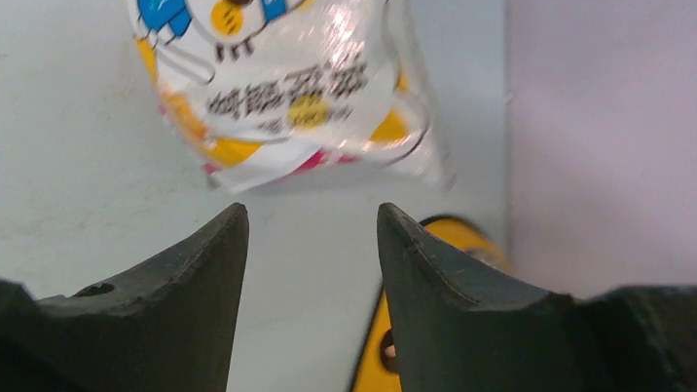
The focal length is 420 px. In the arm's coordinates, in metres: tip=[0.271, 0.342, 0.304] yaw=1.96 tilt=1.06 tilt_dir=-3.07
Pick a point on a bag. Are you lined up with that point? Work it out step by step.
Bag: pixel (267, 4)
Going straight down, the gripper lands at: (171, 204)
Gap right in the picture: about 0.023 m
Gap up in the picture: about 0.125 m
Picture right, in the arm's axes = (cos(yaw), sin(yaw)) = (cos(1.96), sin(1.96)) = (-0.379, 0.925)
Picture up, in the arm's axes = (-sin(yaw), cos(yaw)) = (-0.925, -0.379)
Move = gap right * picture right + gap up * picture up = 0.023 * (-0.379, 0.925) + 0.125 * (-0.925, -0.379) = (-0.124, -0.026) m
New position = tip + move = (0.271, 0.342) + (-0.124, -0.026) = (0.147, 0.316) m
Distance to move = sqrt((-0.124)^2 + (-0.026)^2) = 0.127 m
Lined up (within 0.02 m)? 0.127 >= 0.02, so no
